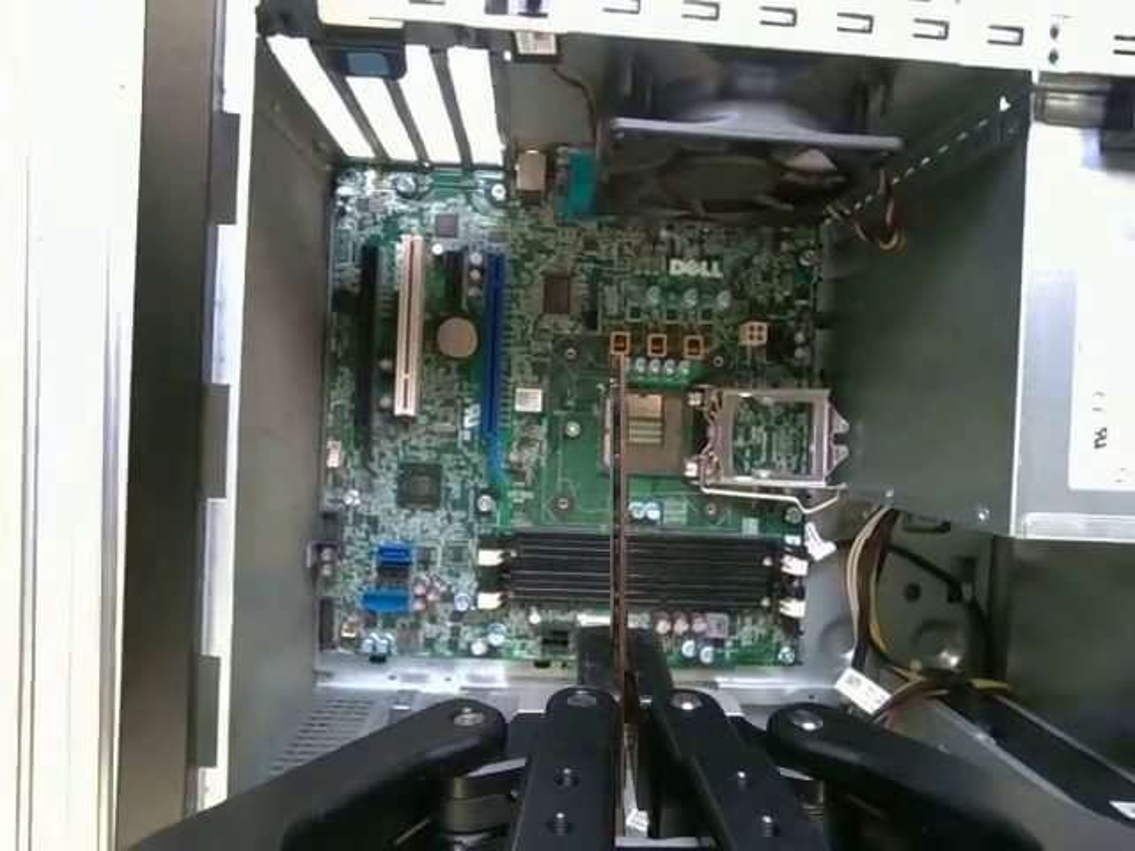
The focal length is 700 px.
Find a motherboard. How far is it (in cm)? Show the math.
Position in the image: (486, 309)
Edge pixels: (553, 661), (578, 220)
Size in pixels = sqrt((578 - 553)^2 + (661 - 220)^2) = 442 px
Real size: about 22.2 cm
Depth = focal length * real size / size in pixels = 700 * 22.2 / 442 = 35.2 cm
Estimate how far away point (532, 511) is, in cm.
35.1
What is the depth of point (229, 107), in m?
0.193
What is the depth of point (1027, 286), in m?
0.215
